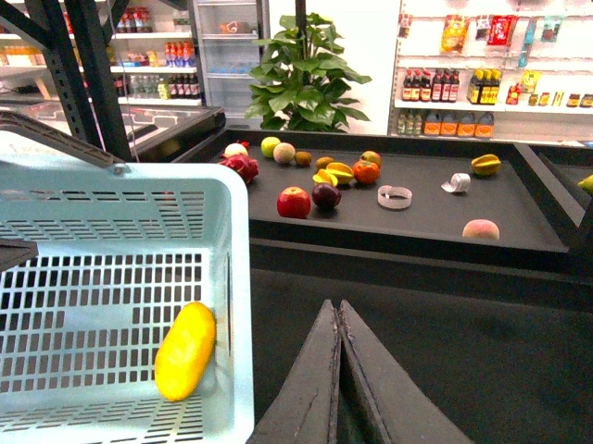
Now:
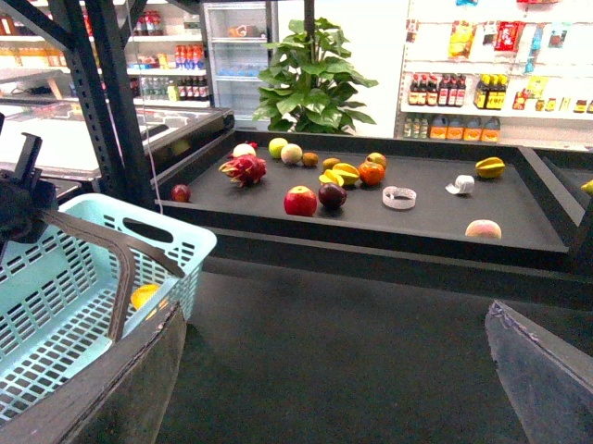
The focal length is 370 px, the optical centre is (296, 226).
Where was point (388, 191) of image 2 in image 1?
[383, 191]
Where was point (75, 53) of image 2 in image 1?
[55, 52]
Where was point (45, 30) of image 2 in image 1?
[22, 28]
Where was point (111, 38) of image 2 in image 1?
[93, 36]
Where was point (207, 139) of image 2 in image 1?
[197, 139]
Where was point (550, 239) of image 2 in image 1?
[549, 238]
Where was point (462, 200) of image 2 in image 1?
[458, 198]
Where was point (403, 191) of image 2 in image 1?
[398, 191]
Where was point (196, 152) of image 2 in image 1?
[187, 152]
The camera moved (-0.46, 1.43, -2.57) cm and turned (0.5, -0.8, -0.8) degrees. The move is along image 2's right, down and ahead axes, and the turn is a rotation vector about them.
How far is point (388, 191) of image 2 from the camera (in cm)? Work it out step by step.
In image 1: (383, 191)
Lens distortion: small
Without the rotation = (383, 191) rotated by (-0.5, 0.8, 0.8) degrees = (389, 195)
Disparity in y = 195 − 191 = 4 px, too small to triangulate
Depth ≈ 115.3 cm
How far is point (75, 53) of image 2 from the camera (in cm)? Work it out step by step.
In image 1: (55, 52)
Lens distortion: small
Without the rotation = (55, 52) rotated by (-0.5, 0.8, 0.8) degrees = (66, 54)
Disparity in x = 66 − 75 = -9 px, too small to triangulate
Depth ≈ 74.7 cm
